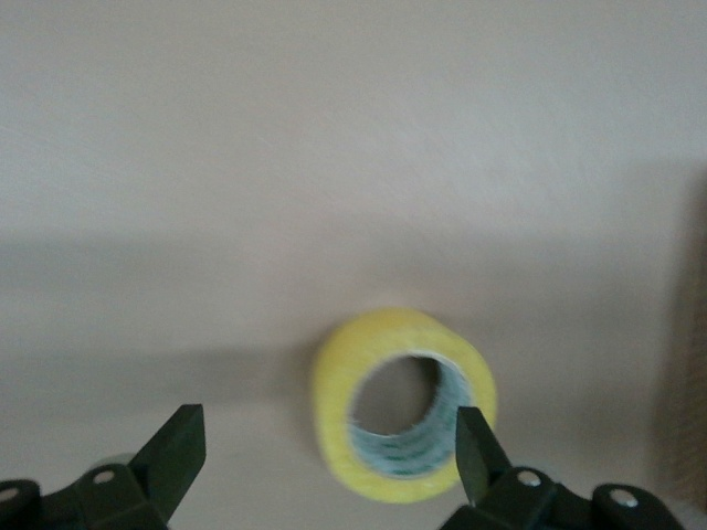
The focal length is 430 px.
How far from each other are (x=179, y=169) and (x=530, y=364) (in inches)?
10.66

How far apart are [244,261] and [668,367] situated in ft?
1.091

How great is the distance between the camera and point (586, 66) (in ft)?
0.939

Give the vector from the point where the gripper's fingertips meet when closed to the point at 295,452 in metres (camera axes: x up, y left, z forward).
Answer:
(-0.061, 0.031, 0.124)

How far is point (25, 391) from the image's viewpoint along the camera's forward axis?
0.253 meters

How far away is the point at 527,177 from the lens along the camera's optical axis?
290 mm

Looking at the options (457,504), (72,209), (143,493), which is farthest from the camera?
(457,504)

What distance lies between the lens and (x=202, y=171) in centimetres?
25.3

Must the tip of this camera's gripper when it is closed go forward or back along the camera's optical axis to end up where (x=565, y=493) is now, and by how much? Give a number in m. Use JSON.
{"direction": "back", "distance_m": 0.060}

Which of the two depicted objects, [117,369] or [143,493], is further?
[117,369]

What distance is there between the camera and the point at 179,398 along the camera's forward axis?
0.883 feet

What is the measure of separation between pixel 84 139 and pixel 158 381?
0.149m

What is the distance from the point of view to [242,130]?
0.253 meters

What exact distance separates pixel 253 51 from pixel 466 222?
0.554 ft

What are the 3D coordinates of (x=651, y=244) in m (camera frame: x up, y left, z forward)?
(0.019, -0.218, 0.315)

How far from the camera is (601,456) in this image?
0.333 metres

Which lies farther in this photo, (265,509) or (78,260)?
(265,509)

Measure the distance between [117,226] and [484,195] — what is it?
23.0cm

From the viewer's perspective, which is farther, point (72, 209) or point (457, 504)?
point (457, 504)

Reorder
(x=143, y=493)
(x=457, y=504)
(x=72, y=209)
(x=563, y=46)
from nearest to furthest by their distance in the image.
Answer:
(x=143, y=493) → (x=72, y=209) → (x=563, y=46) → (x=457, y=504)

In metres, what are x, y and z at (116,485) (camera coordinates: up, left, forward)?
(-0.053, 0.059, 0.103)

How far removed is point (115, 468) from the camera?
0.110 metres

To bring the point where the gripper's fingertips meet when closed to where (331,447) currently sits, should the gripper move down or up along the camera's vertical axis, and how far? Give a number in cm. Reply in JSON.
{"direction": "down", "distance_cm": 4.1}

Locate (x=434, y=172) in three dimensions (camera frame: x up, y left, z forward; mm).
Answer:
(63, -50, 278)

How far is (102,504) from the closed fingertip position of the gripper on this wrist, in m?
0.083

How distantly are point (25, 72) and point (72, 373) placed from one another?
172 millimetres

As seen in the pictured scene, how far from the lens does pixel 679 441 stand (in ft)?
1.134
